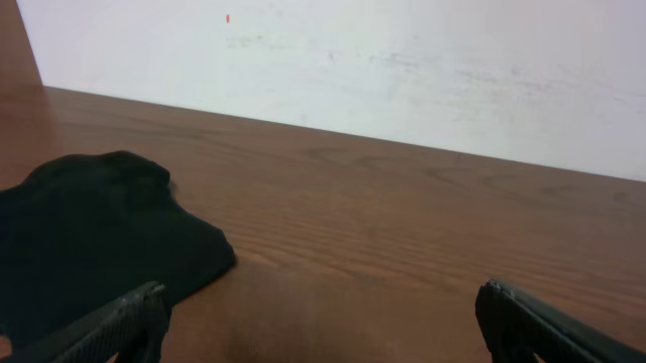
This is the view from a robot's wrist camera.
Suppose you drive the end effector forward by 300 millimetres. Would you still come up short of the cloth at pixel 99,235?
(1) Yes (2) No
Answer:
2
Give the horizontal offset in the image from the fingertips to the cloth at pixel 99,235.
(1) right by 179 millimetres (2) left by 179 millimetres
Answer:
2
